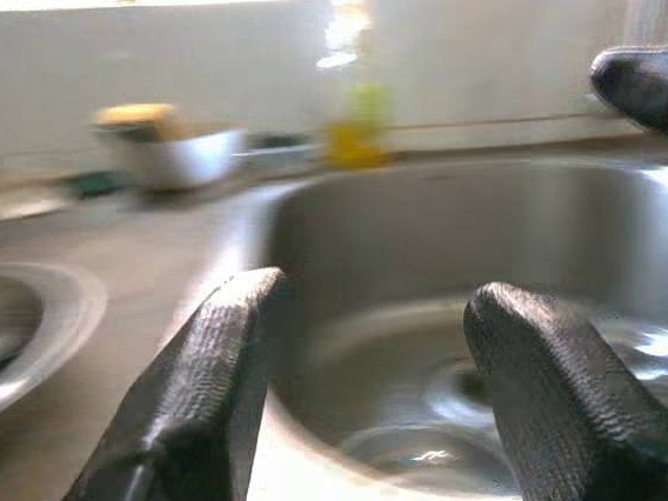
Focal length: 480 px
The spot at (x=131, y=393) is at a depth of 6.4 centimeters.
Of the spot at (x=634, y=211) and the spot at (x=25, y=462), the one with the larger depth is the spot at (x=634, y=211).
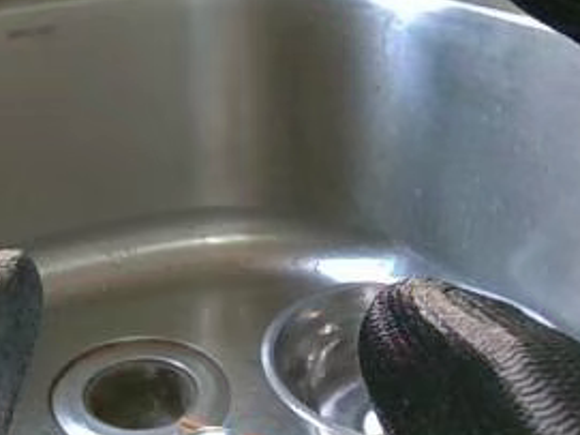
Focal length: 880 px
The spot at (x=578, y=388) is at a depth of 7.6 centimeters.
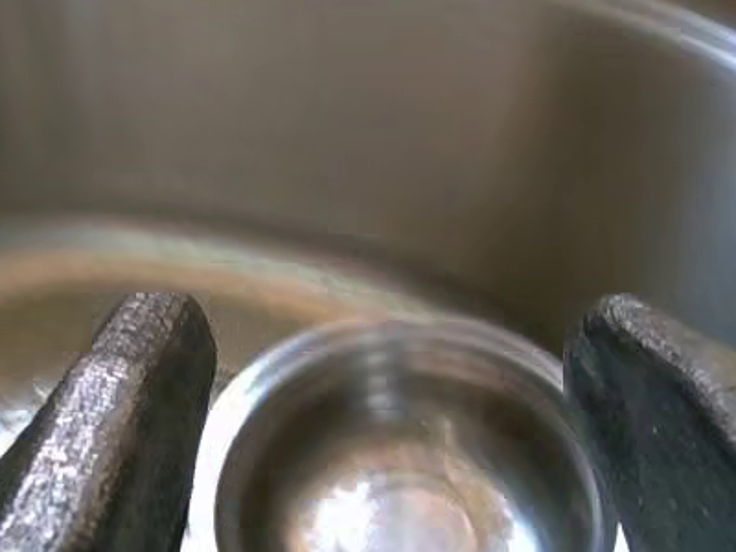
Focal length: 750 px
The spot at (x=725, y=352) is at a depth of 7.9 centimeters.
